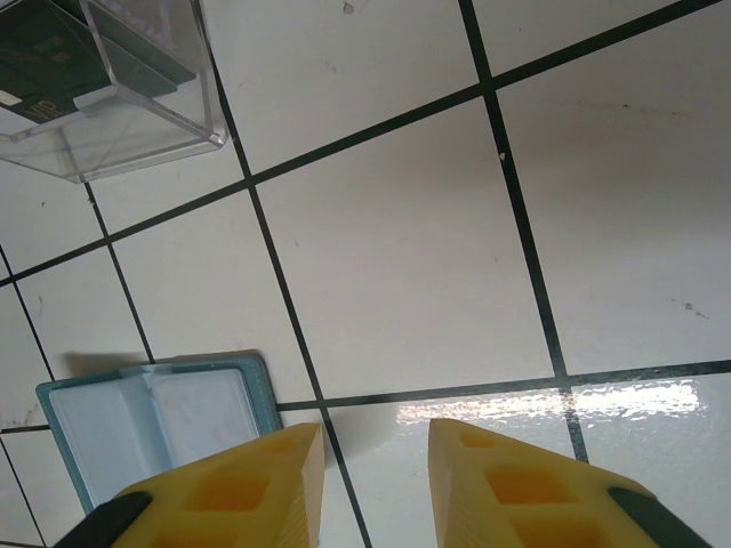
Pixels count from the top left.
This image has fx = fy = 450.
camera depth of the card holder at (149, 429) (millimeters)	239
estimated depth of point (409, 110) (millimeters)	152
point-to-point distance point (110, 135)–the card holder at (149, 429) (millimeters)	152
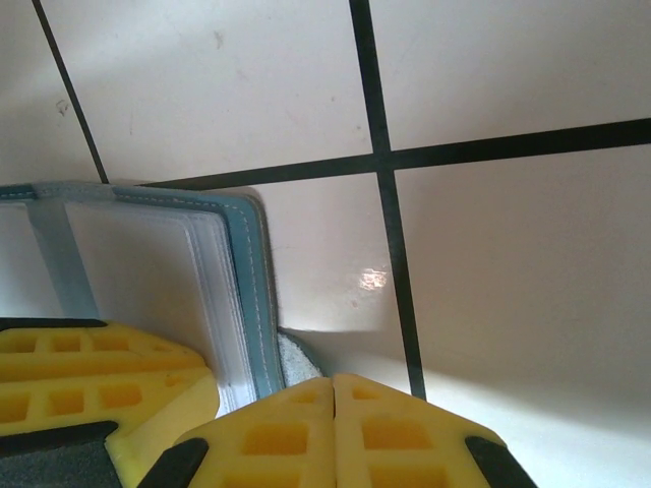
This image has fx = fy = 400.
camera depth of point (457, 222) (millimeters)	81
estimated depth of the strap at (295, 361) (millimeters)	118
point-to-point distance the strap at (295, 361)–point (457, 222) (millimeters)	64
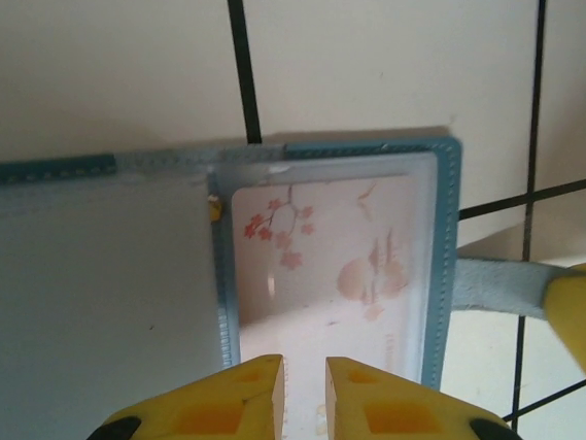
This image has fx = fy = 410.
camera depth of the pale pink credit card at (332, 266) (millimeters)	116
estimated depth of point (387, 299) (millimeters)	127
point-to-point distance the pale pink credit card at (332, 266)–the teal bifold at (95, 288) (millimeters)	63
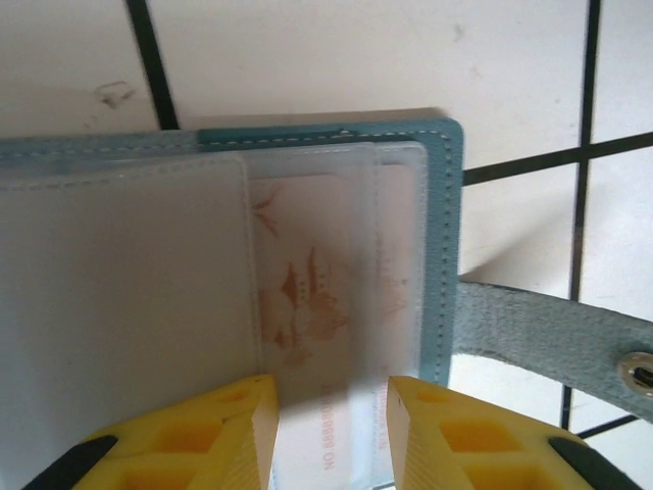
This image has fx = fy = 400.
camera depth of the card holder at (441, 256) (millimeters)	99
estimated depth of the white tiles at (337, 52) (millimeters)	83
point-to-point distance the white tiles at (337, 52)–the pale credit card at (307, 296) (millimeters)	52
